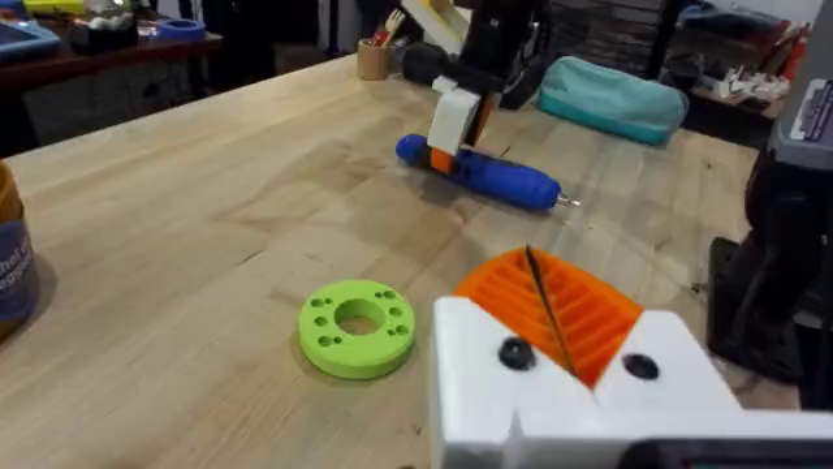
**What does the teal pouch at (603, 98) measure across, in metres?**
Around 0.103 m across.

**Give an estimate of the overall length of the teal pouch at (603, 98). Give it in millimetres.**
Best guess, 233 mm.

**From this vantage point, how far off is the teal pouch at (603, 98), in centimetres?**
Close to 79.3 cm.

